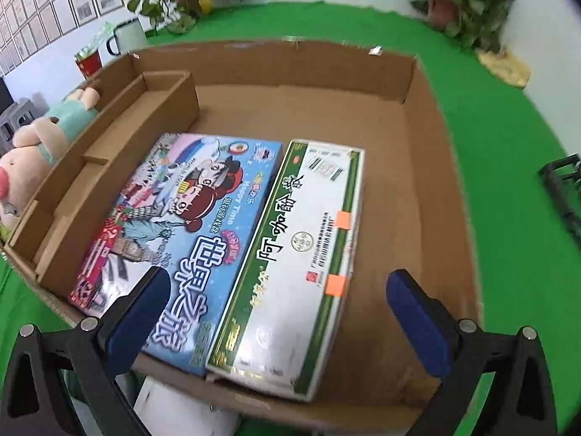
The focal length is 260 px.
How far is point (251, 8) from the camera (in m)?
0.772
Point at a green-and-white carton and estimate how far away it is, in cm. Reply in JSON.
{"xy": [276, 331], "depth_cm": 12.3}
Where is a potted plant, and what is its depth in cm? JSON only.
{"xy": [458, 9], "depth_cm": 46.7}
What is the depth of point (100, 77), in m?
0.293
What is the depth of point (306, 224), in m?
0.159
